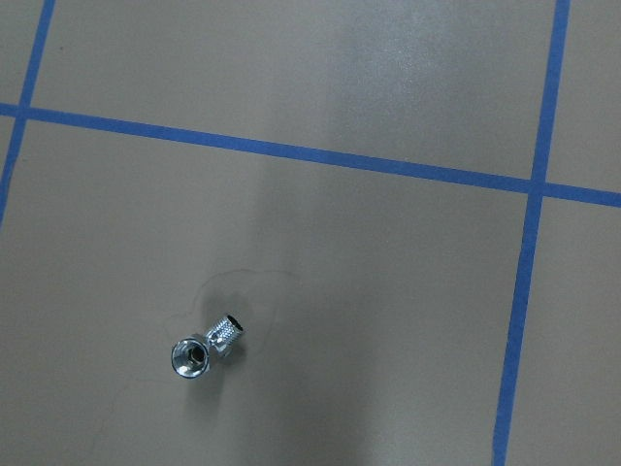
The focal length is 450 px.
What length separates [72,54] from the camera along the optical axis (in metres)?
0.36

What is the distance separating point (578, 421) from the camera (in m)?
0.30

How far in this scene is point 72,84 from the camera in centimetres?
36.1

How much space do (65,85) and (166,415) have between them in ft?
0.89

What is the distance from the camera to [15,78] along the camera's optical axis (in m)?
0.37

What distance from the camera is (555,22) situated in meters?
0.33

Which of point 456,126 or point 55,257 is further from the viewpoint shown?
point 55,257

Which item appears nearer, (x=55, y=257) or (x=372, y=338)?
(x=372, y=338)

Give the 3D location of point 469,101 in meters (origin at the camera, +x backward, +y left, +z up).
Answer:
(-0.328, -0.116, 0.095)

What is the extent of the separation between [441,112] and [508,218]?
0.299 ft

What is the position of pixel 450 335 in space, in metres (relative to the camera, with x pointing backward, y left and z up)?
(-0.315, -0.098, -0.073)

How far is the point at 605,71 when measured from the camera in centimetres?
32.0

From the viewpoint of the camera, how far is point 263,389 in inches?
12.76

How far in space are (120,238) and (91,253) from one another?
26 mm

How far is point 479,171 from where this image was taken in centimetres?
32.3

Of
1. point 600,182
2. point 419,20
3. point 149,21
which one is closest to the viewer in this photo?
point 600,182

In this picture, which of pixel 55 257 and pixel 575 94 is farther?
pixel 55 257

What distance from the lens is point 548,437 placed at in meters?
0.30

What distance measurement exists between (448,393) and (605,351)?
0.361ft

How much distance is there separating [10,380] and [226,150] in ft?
0.80

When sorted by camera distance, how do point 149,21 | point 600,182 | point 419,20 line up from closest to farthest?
point 600,182
point 419,20
point 149,21

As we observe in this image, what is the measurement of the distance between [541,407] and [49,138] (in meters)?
0.42

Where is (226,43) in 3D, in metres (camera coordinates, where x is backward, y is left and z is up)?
(-0.351, 0.066, 0.147)
